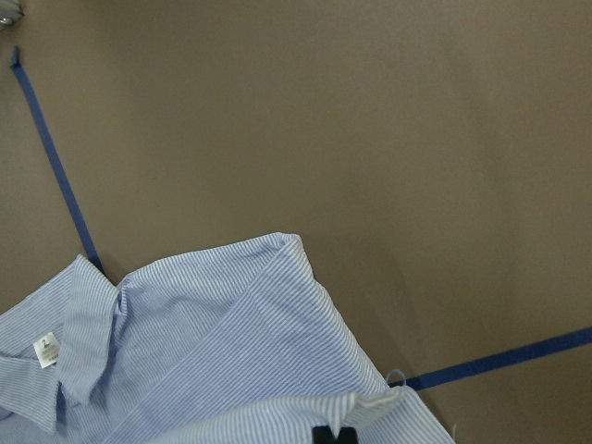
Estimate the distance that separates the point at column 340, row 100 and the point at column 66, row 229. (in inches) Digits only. 9.6
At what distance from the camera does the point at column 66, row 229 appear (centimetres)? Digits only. 35.1
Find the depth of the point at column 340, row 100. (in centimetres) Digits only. 28.8
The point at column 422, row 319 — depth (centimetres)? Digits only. 28.4
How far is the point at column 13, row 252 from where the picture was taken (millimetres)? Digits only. 368
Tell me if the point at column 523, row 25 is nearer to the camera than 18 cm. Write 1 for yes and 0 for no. 0
